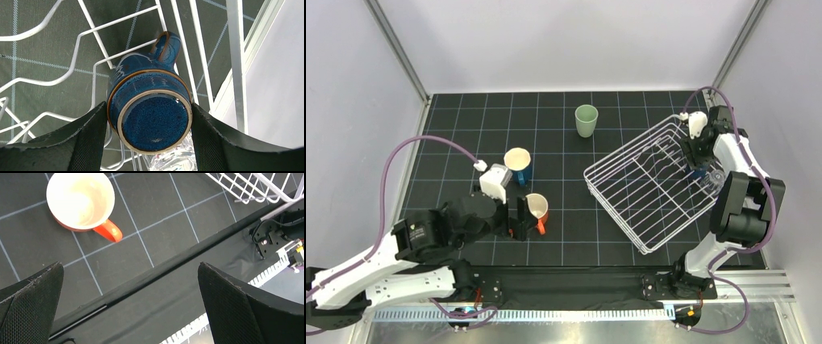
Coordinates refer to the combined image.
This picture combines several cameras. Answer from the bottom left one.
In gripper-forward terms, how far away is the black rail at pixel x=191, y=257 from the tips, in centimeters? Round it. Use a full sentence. Measured along the approach axis, the fingertips are short of the black rail at pixel x=191, y=257 by 17 cm.
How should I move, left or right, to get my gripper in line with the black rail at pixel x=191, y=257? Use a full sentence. With respect to the fingers, the black rail at pixel x=191, y=257 is located on the right.
